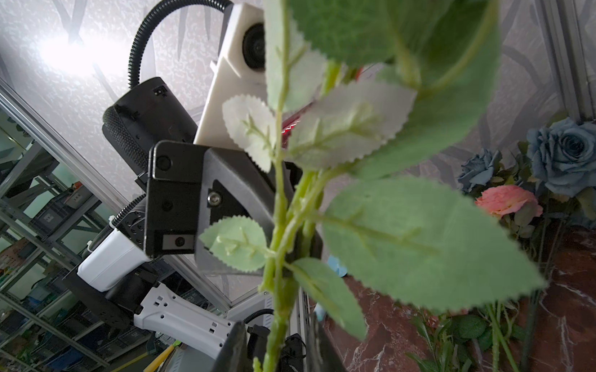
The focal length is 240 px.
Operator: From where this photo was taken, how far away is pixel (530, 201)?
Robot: about 15.7 in
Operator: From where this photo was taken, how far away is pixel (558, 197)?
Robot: about 16.4 in
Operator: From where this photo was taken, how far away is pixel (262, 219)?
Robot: about 3.9 in
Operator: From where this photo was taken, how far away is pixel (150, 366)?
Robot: about 28.7 in
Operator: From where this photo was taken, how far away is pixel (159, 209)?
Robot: about 5.1 in
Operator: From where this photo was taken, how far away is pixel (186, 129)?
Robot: about 7.8 in
